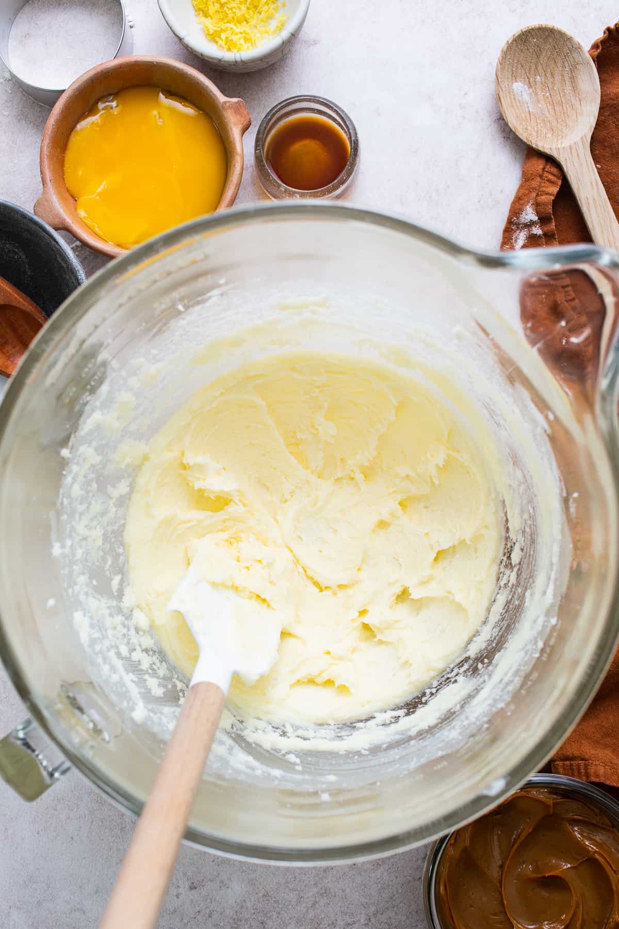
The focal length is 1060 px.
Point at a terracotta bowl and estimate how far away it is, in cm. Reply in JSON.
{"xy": [114, 83], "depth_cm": 52.1}
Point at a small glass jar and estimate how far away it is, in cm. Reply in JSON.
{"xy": [305, 111], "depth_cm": 53.9}
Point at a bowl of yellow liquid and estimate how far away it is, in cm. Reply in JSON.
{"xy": [138, 153], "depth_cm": 52.6}
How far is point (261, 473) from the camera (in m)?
0.49
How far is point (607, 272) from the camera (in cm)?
40.0
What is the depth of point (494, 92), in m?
0.55
